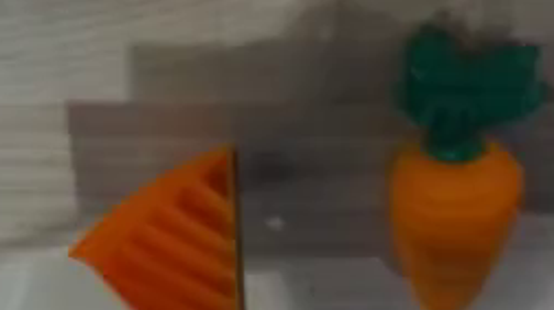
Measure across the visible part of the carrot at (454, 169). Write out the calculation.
Actual size ≈ 6.4 cm
Opposite edges: (426, 308), (480, 46)
Size in the image = √((480 - 426)² + (308 - 46)²) = 268 px
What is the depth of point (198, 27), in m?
0.178
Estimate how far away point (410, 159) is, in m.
0.181
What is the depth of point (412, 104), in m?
0.175
